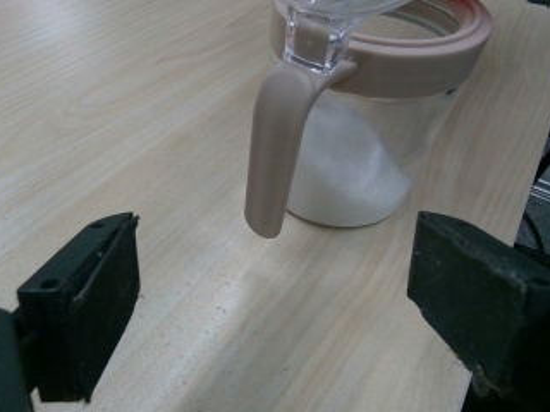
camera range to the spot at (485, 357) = 3.0 in
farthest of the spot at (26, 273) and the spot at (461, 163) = The spot at (461, 163)
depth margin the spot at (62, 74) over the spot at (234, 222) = 3.0 in
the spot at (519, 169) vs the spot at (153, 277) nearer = The spot at (153, 277)
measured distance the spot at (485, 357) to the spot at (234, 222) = 5.1 in
